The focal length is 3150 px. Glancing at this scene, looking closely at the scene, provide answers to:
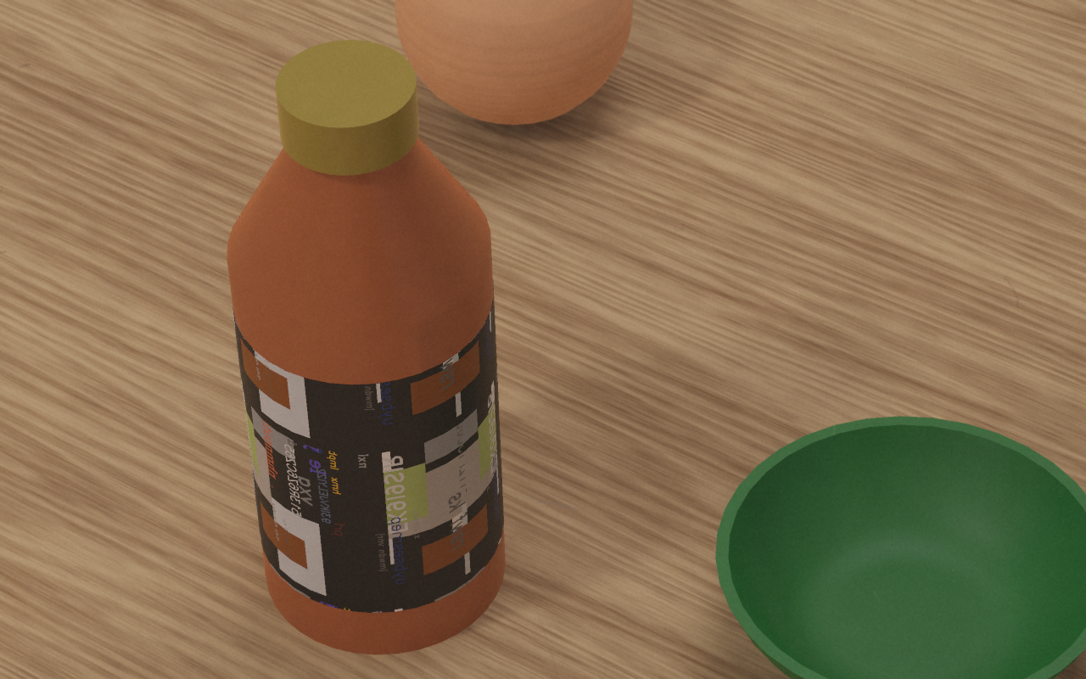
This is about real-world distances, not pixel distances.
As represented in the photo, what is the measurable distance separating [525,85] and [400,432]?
0.183 metres

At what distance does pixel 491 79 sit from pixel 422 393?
0.182m

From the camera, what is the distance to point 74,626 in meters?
0.759

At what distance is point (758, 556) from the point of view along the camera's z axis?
75.0cm

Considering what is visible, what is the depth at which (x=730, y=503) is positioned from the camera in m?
0.747

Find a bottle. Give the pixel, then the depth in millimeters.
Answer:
(368, 364), 685 millimeters

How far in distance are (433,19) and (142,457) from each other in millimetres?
148

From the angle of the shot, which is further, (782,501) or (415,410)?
(782,501)

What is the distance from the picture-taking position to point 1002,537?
0.760 metres

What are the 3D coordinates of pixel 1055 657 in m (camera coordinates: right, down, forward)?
(0.118, 0.073, 0.723)

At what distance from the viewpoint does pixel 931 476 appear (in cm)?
76.8

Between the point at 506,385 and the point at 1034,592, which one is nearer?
the point at 1034,592

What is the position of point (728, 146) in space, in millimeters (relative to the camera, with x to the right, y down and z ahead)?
(52, -54, 885)

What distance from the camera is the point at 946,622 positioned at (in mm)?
748

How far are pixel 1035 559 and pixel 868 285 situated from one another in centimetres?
11.5

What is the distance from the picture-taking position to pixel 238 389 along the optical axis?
2.683 ft

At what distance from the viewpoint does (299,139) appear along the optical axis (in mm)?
665

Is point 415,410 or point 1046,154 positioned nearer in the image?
point 415,410
